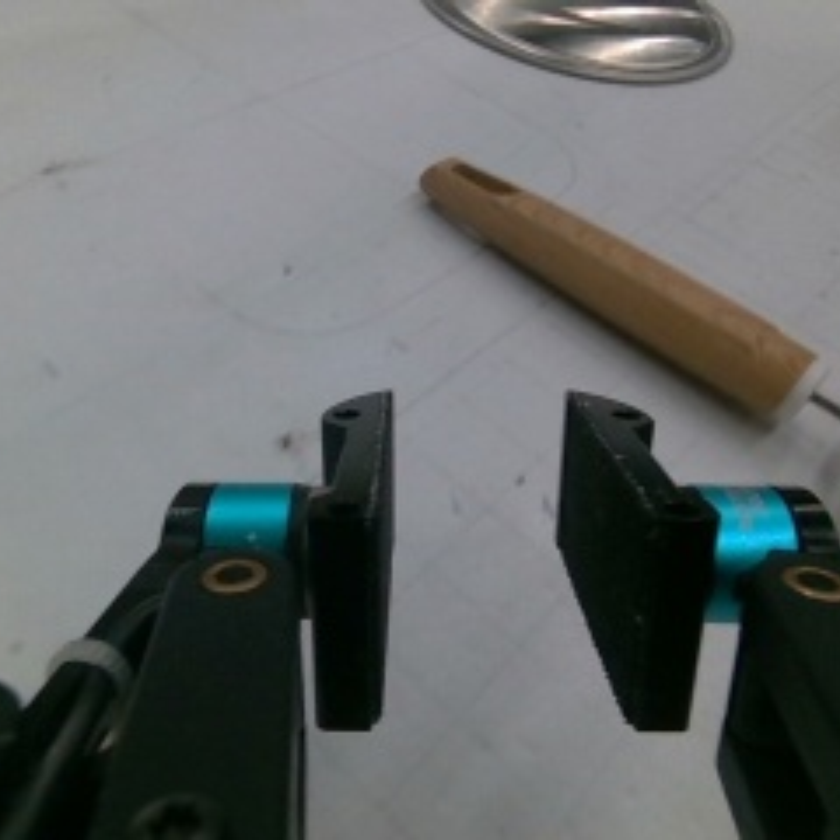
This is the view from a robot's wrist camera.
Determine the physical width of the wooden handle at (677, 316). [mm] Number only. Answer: 19
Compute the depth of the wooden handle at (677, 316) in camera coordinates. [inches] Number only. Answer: 7.5
